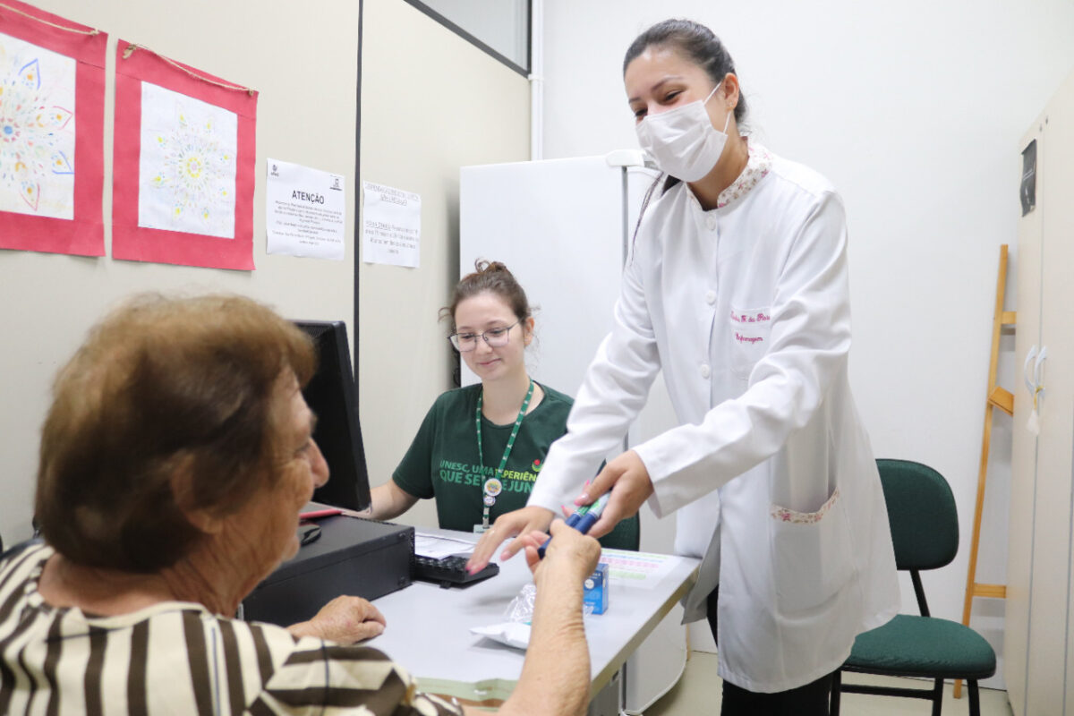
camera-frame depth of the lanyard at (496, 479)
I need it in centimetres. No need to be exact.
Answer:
216
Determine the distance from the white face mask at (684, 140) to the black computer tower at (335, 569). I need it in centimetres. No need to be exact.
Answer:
86
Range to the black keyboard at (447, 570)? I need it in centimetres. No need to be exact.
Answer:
173
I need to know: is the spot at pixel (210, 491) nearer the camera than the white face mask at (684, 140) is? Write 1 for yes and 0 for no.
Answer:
1
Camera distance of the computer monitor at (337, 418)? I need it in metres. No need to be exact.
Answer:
1.56
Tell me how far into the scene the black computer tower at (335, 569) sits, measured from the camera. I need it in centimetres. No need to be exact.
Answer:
161
